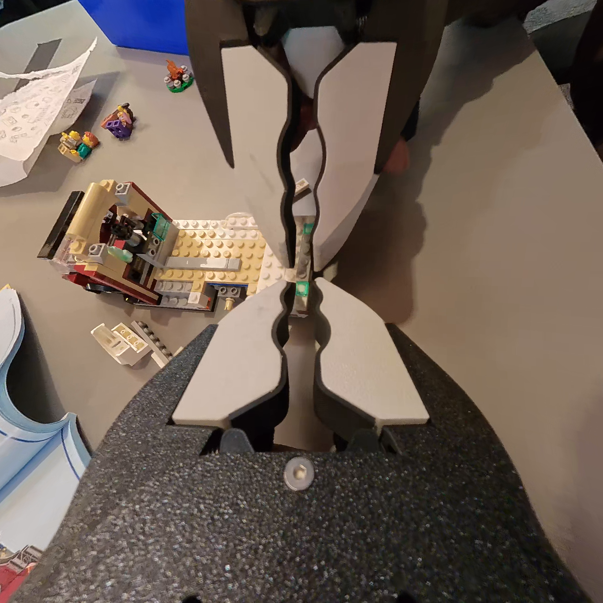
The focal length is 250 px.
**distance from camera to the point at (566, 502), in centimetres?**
Somewhere near 11.3 cm.

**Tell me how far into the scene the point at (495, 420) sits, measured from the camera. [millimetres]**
It's about 129 mm away.

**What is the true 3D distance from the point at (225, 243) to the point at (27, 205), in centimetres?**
About 26.4 cm apart.

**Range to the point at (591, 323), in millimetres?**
It's roughly 134 mm from the lens.

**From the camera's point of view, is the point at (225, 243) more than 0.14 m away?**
Yes.

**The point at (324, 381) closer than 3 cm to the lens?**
No.

